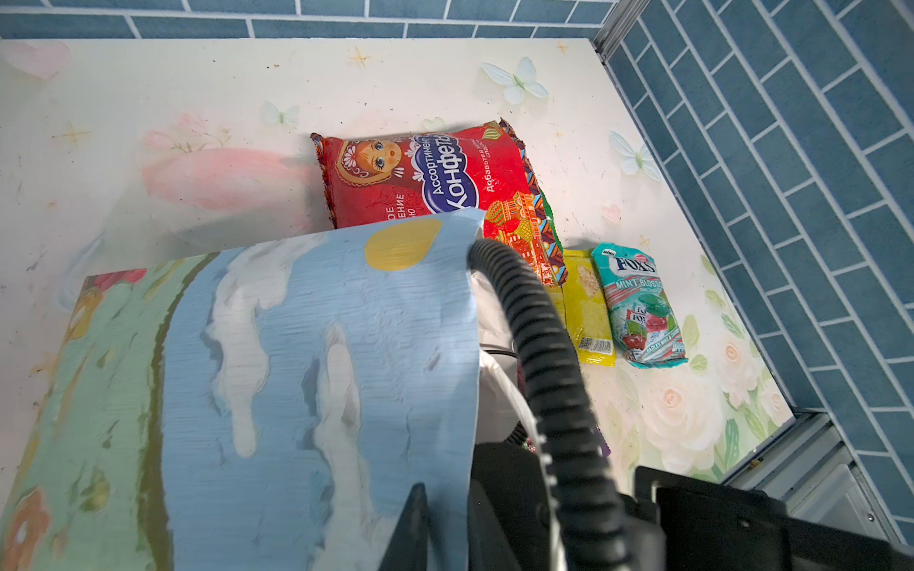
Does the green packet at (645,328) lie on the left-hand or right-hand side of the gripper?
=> Right.
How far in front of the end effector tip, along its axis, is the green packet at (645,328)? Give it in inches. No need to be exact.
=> 11 in.
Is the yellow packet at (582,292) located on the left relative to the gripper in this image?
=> No.
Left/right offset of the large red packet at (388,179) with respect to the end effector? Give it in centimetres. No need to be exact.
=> 6 cm left.
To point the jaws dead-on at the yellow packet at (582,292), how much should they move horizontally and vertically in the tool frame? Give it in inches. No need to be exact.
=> 7 in right, then 3 in down.
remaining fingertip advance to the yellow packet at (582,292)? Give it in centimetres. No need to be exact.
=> 30 cm.
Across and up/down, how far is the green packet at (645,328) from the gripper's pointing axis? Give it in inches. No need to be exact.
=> 10 in right, then 4 in down.
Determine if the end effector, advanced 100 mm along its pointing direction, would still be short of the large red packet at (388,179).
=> Yes.
